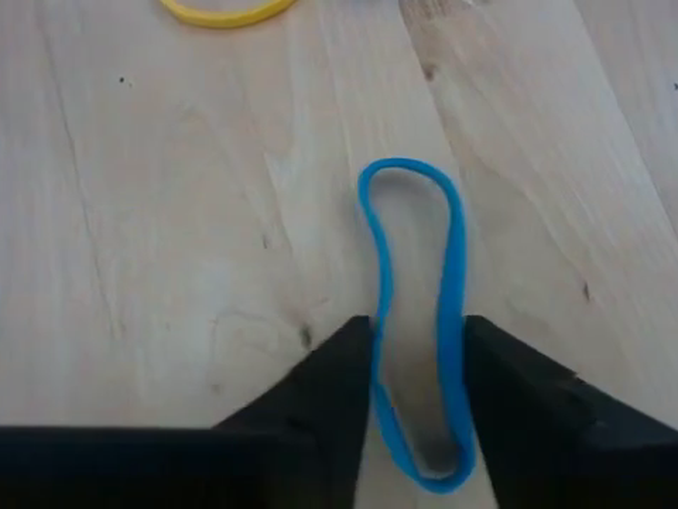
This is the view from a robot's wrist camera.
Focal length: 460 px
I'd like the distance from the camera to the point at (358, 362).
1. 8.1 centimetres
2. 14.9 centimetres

1. 8.1 centimetres

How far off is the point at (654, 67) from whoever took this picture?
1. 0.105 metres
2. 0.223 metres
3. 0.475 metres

1. 0.105 metres

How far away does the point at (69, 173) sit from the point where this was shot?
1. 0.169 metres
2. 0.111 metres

2. 0.111 metres

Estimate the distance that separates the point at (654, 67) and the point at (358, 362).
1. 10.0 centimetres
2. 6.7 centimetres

1. 10.0 centimetres

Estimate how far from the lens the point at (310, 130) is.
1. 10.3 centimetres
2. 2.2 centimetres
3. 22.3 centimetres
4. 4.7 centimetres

1. 10.3 centimetres

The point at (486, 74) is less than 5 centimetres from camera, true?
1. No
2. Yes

1. No

